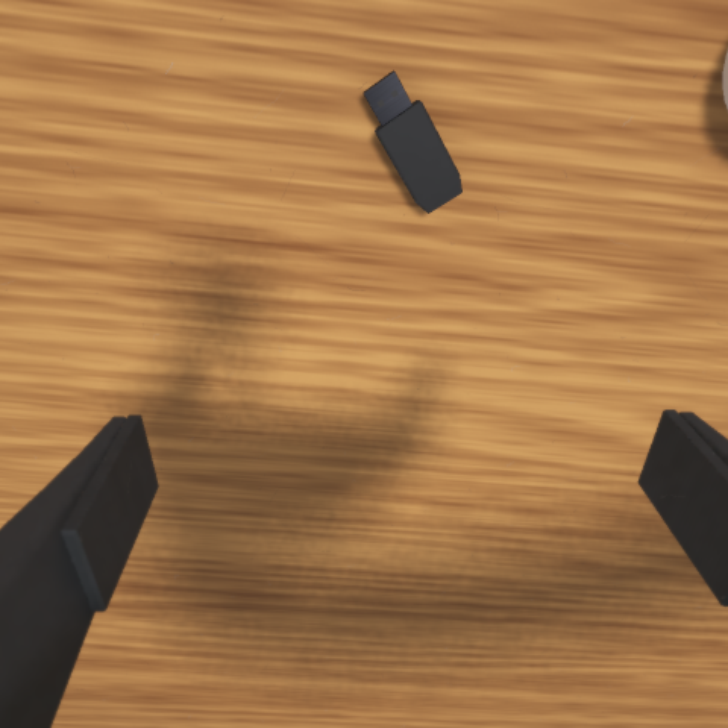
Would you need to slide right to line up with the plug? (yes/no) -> Yes
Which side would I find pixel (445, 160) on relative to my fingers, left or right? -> Right
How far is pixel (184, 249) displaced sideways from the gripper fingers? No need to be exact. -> 73 mm left
